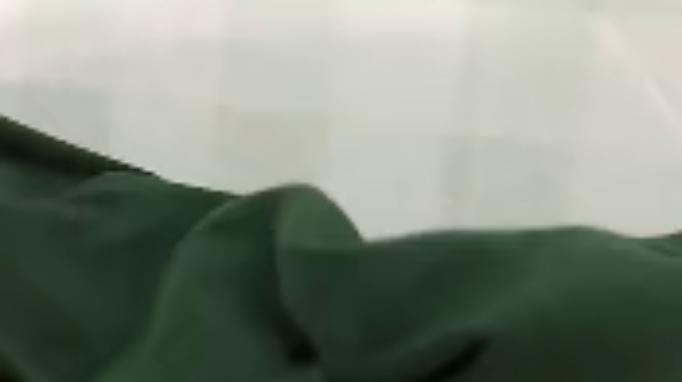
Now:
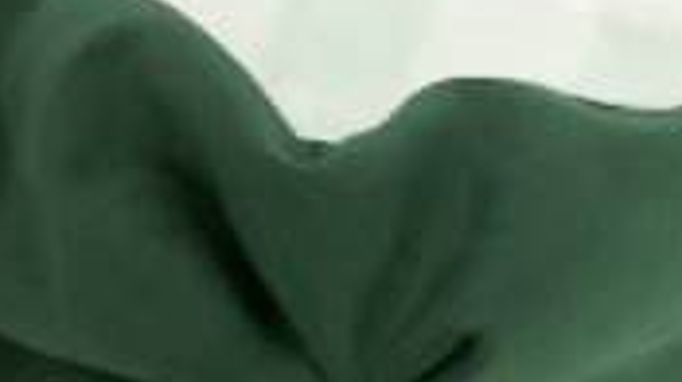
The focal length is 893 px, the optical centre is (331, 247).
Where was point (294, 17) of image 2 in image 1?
[464, 193]
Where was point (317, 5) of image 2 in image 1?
[483, 180]
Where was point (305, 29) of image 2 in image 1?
[475, 201]
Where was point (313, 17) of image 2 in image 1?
[481, 190]
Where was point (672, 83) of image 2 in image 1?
out of view
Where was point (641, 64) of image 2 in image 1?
out of view
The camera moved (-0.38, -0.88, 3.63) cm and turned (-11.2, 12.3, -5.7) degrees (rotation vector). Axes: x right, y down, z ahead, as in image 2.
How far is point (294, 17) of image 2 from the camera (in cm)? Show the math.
Match in image 1: (464, 193)
Lens distortion: small
Corrected for the turn = (464, 193) rotated by (11.2, -12.3, 5.7) degrees = (286, 19)
Shift in x = 286 - 294 = -8 px, too small to triangulate
Depth ≈ 23.5 cm
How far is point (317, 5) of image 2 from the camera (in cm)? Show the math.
Match in image 1: (483, 180)
Lens distortion: small
Corrected for the turn = (483, 180) rotated by (11.2, -12.3, 5.7) degrees = (306, 8)
Shift in x = 306 - 317 = -11 px
Pixels from centre = 306 - 331 = -25 px
Depth = (focal length × move right - pixels from centre × move ahead) / shift = (893 × (-0.38) - (-25) × 3.63) / (-11) = (-339.34 - (-90.75)) / (-11) = -248.59 / (-11) = 22.6 cm
